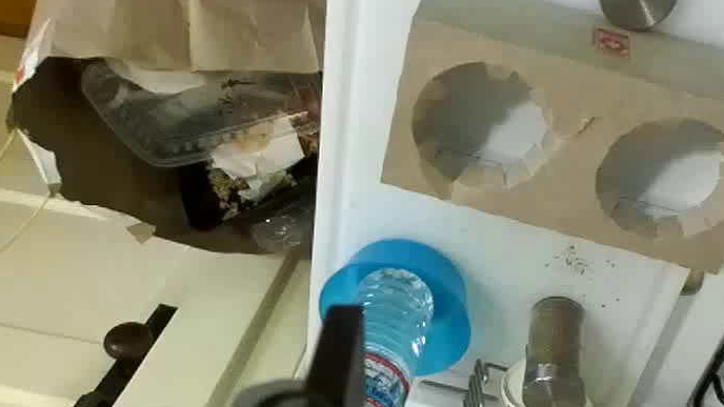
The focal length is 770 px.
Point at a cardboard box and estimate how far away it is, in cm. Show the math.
Position in the image: (640, 95)
Edge pixels: (561, 232), (617, 29)
Size in pixels = sqrt((617 - 561)**2 + (232 - 29)**2) = 211 px
Physical size ~ 12.1 cm
Distance = focal length * physical size / size in pixels = 770 * 12.1 / 211 = 44.2 cm
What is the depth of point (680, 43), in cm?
45.9
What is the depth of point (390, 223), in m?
0.589
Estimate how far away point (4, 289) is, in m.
1.052
